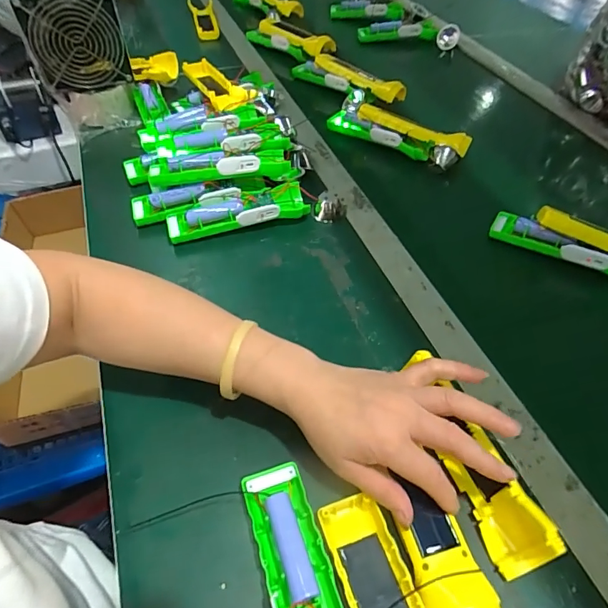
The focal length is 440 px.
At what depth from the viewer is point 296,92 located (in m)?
0.834

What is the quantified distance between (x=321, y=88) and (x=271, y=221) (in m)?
0.404

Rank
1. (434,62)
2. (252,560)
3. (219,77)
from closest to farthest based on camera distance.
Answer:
(252,560), (219,77), (434,62)

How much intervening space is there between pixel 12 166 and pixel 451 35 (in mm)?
953

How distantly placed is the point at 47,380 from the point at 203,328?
345 mm

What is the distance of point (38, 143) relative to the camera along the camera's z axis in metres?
0.938

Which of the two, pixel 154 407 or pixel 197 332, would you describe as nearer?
pixel 197 332

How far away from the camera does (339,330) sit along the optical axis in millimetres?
427

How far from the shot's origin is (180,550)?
1.021 feet

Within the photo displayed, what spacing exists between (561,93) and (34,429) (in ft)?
3.116

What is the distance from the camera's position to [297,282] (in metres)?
0.472

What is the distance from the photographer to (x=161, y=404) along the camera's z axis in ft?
1.252

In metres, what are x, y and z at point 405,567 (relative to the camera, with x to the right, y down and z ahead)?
(0.066, 0.172, 0.288)

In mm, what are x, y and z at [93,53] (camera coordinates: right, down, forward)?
(-290, -347, 610)

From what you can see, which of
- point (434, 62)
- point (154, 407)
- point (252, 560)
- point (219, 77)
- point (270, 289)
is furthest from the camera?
point (434, 62)

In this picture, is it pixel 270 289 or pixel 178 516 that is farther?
pixel 270 289

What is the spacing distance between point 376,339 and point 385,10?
2.877ft

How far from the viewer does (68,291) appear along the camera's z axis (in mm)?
315

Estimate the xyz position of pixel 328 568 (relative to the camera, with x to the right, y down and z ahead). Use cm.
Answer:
(1.6, 17.2, 28.6)

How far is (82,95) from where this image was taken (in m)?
0.655

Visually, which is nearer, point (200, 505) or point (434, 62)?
point (200, 505)

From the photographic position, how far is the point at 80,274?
320 mm

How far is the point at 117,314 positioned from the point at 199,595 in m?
0.198
